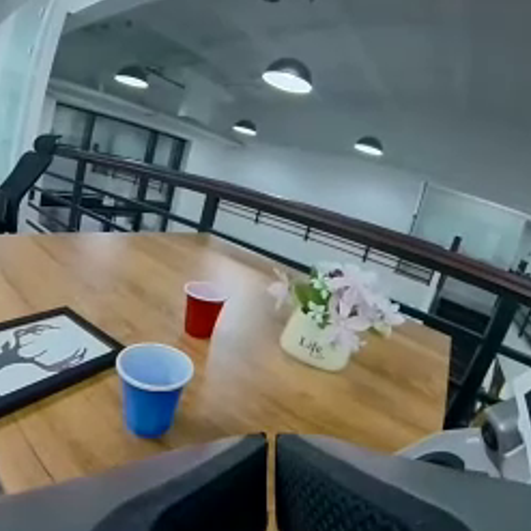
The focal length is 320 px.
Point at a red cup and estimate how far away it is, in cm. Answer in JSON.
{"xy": [205, 297], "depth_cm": 50.4}
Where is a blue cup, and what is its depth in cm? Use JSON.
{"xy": [158, 375], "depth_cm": 33.1}
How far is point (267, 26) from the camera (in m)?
3.524
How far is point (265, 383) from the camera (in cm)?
46.3
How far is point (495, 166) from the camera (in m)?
4.455
